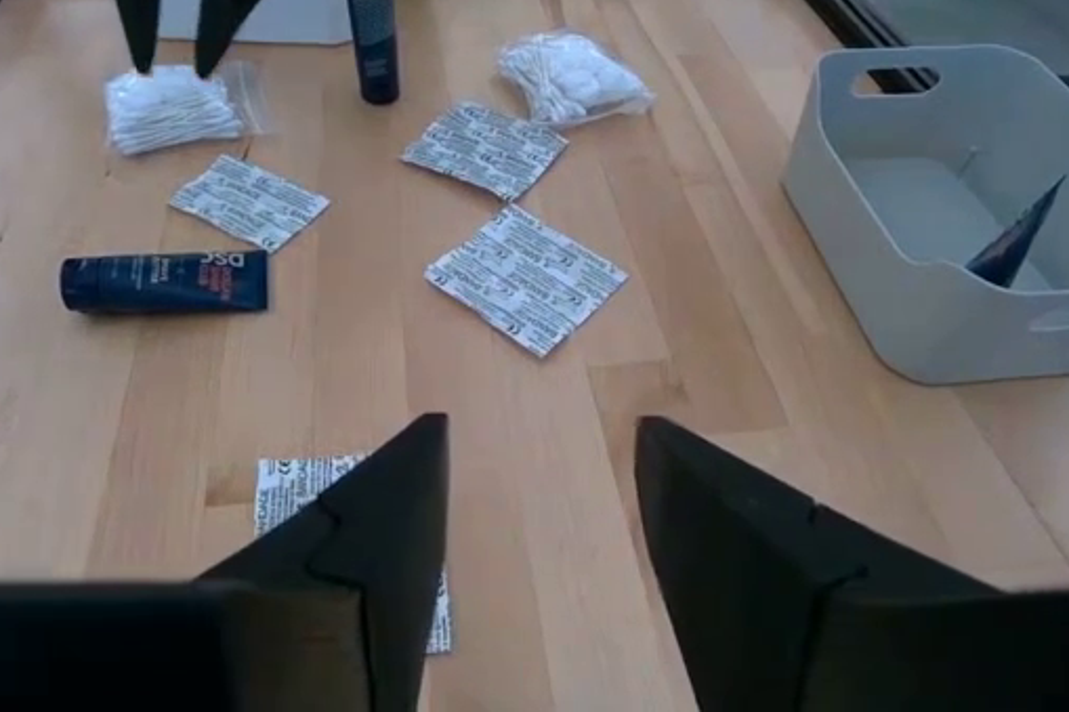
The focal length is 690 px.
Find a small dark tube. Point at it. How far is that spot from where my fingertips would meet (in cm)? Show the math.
Where the fingertips would meet: at (550, 449), depth ≈ 10.9 cm
Small dark tube: at (198, 282), depth ≈ 37.1 cm
Ahead = object depth - fingertip depth = 37.1 - 10.9 = 26.2 cm
Right of the fingertips ≈ -16.6 cm
Down from the fingertips ≈ -4.6 cm
Distance = sqrt(ahead^2 + right^2 + down^2) = sqrt(26.2^2 + (-16.6)^2 + (-4.6)^2) = 31.4 cm
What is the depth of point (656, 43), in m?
0.562
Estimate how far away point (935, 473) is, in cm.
32.2
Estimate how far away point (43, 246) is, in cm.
40.4
